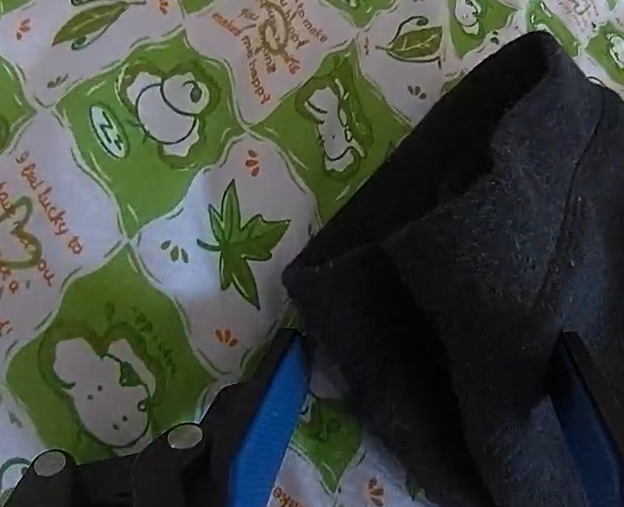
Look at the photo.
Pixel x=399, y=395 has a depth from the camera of 110 mm.
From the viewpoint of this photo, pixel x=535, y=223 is 110 mm away.
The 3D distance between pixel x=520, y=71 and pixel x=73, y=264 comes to 133 mm.
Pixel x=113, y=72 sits 119 mm from the camera.
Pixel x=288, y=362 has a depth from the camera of 104 mm.
